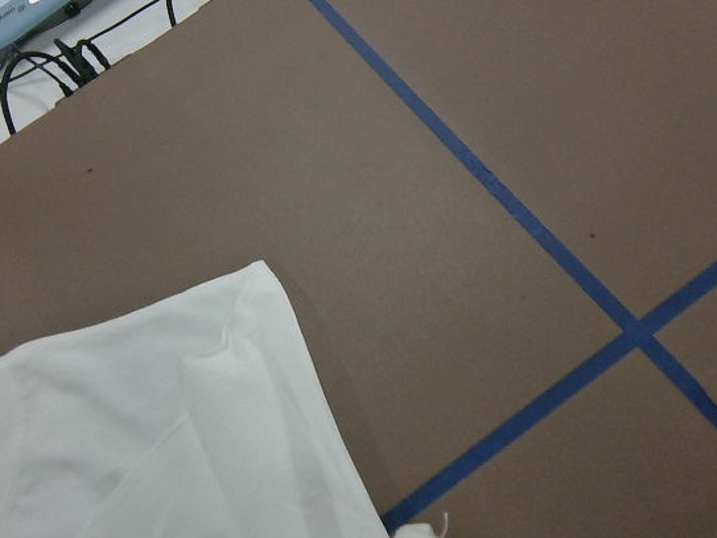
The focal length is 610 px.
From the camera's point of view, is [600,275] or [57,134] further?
[57,134]

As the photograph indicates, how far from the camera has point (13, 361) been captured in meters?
0.394

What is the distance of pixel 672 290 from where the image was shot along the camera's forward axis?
1.084 feet

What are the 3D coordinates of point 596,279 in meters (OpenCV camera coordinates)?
(0.133, 0.006, 0.341)

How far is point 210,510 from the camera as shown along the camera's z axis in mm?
330

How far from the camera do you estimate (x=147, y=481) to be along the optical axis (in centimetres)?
34.5

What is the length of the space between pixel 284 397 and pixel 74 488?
0.135m

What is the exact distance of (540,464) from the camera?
30.8 cm

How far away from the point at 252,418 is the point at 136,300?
119mm

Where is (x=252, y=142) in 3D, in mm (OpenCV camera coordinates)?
(-75, -90, 432)

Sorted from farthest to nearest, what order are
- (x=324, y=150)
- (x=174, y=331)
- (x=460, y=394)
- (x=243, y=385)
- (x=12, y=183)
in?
1. (x=12, y=183)
2. (x=324, y=150)
3. (x=174, y=331)
4. (x=243, y=385)
5. (x=460, y=394)

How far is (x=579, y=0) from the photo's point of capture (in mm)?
424

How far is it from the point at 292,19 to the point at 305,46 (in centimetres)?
3.3

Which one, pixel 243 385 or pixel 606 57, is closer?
pixel 243 385

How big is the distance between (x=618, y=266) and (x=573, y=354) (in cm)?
5.8

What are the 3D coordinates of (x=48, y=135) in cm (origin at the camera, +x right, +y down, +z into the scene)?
(-24.2, -10.4, 47.5)

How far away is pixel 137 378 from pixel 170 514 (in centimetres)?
8.5

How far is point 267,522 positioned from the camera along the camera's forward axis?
32.1cm

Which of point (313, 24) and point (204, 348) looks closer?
point (204, 348)

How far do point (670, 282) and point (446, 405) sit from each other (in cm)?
13.8

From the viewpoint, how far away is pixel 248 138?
43.4cm

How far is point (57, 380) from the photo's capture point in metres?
0.383

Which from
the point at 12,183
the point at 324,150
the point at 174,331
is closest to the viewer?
the point at 174,331
